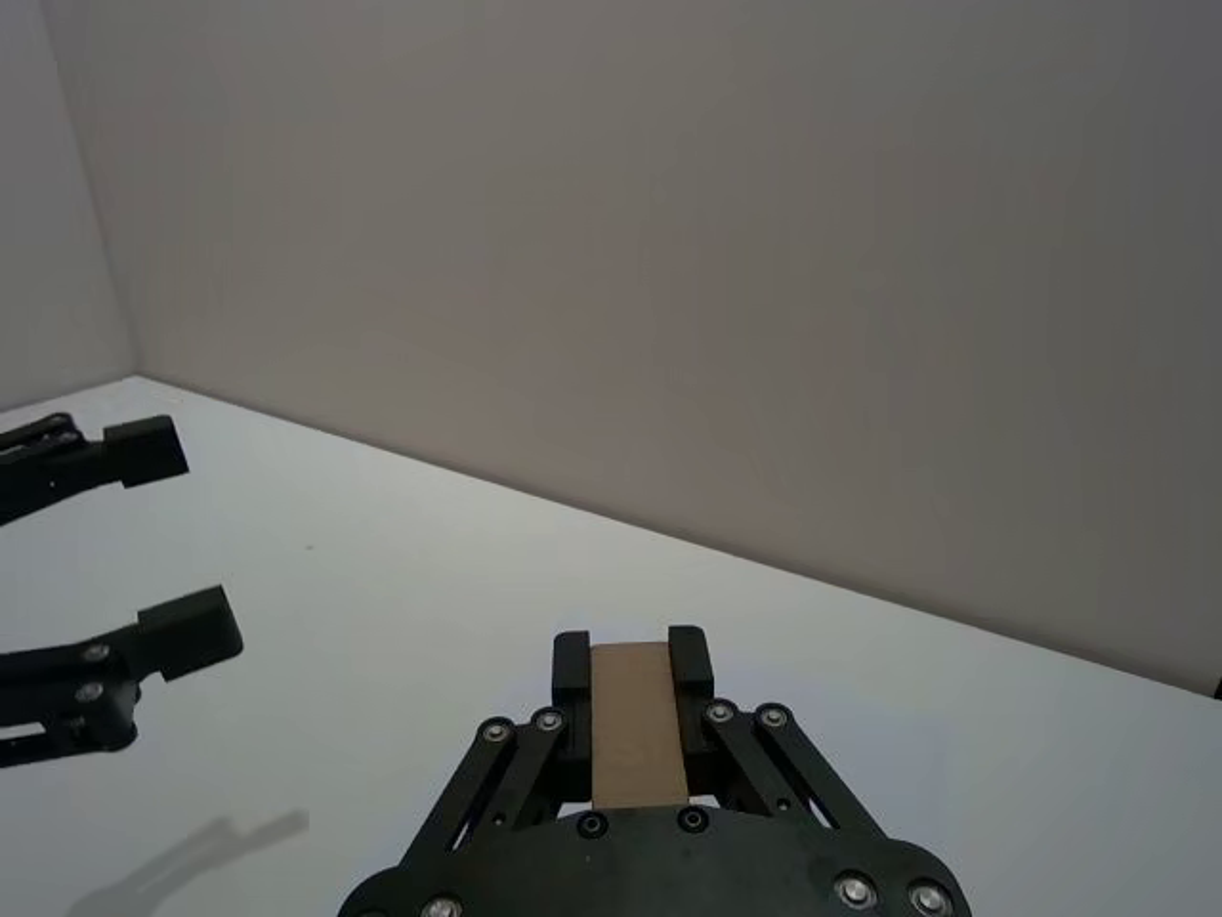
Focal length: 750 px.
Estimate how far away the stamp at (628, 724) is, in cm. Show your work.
Real size ≈ 1.8 cm
Edges: (593, 725), (679, 724)
Size in pixels = sqrt((679 - 593)^2 + (725 - 724)^2) = 86 px
Depth = focal length * real size / size in pixels = 750 * 1.8 / 86 = 15.7 cm
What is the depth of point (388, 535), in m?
0.529
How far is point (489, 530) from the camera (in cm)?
53.6
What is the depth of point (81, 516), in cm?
55.4
